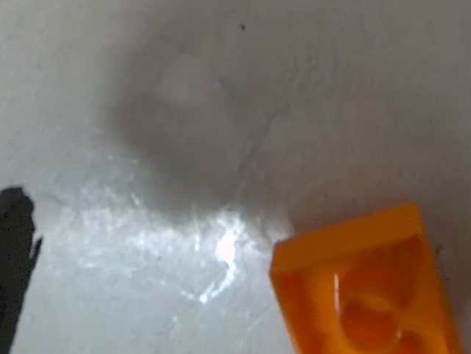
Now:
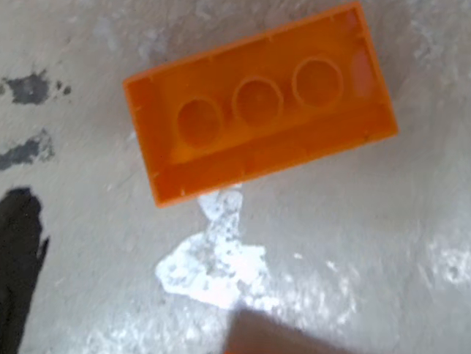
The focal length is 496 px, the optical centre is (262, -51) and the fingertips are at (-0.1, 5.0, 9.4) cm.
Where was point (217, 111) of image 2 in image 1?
out of view
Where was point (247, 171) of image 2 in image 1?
out of view
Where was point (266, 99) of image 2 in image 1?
out of view
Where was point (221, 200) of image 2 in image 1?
out of view
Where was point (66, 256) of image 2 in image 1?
[397, 90]
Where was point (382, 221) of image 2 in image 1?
out of view
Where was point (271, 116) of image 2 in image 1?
out of view
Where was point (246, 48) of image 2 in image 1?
out of view
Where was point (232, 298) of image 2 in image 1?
out of view
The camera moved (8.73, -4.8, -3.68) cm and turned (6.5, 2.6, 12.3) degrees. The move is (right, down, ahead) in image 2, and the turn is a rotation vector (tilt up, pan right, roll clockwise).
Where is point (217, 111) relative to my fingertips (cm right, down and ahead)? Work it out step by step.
Match in image 1: out of view, so can't triangulate
Estimated depth ≈ 12.6 cm
Right of the camera ≈ -1.2 cm
Down from the camera ≈ 3.9 cm
Offset = (right, down, depth) − fingertips = (-1.2, 3.9, 12.6) − (-0.1, 5.0, 9.4) = (-1.1, -1.1, 3.2) cm
Between the fingers? no
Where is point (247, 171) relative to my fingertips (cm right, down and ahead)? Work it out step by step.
Match in image 1: out of view, so can't triangulate
Estimated depth ≈ 12.4 cm
Right of the camera ≈ -0.4 cm
Down from the camera ≈ 5.2 cm
Offset = (right, down, depth) − fingertips = (-0.4, 5.2, 12.4) − (-0.1, 5.0, 9.4) = (-0.3, 0.2, 3.0) cm
Between the fingers? no
